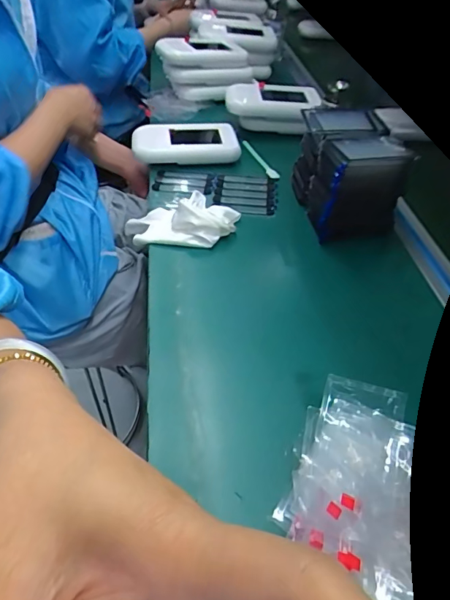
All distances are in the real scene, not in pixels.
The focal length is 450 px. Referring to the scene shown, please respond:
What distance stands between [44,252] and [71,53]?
1.627ft

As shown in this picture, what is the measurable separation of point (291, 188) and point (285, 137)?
0.163 meters

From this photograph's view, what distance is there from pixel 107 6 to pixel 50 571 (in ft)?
3.297

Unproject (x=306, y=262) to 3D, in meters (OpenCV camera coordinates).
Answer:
(0.096, -0.045, 0.530)

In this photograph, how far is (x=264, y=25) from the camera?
3.180 ft

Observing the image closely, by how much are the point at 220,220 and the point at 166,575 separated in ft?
1.465

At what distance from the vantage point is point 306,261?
1.740 feet

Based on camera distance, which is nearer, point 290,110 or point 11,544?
point 11,544

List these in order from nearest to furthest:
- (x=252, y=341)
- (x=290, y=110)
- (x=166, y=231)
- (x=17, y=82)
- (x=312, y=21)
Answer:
(x=252, y=341)
(x=166, y=231)
(x=17, y=82)
(x=290, y=110)
(x=312, y=21)

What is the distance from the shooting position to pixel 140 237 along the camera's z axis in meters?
0.529

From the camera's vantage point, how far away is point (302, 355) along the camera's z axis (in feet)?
1.579

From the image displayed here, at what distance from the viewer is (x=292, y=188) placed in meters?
0.614

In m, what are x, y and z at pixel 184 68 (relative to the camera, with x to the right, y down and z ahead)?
(-0.071, -0.405, 0.785)

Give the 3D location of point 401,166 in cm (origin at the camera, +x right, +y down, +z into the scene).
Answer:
(18.9, -14.4, 48.1)

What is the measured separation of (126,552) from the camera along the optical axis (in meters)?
0.107

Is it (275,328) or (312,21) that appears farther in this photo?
(312,21)

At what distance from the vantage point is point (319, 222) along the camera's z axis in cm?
50.8

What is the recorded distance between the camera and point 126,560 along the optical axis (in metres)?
0.106

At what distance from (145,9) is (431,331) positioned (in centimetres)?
114.7

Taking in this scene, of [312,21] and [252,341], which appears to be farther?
[312,21]

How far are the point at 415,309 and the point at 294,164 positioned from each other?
258 millimetres

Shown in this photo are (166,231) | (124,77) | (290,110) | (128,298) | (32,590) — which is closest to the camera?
(32,590)

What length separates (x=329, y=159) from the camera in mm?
502
